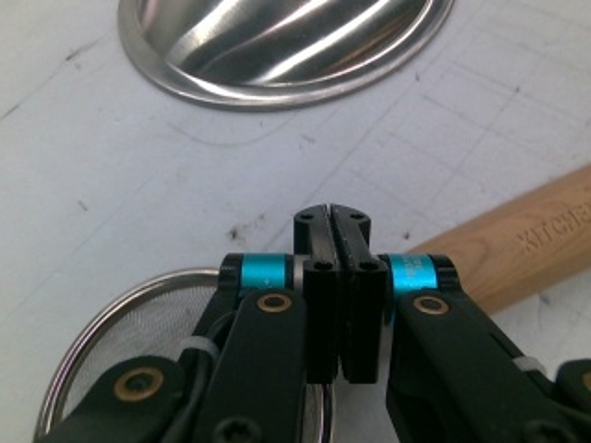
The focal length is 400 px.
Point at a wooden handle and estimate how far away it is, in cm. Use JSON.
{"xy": [564, 229], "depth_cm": 9.9}
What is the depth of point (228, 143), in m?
0.14
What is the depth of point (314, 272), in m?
0.07
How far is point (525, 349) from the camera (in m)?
0.10
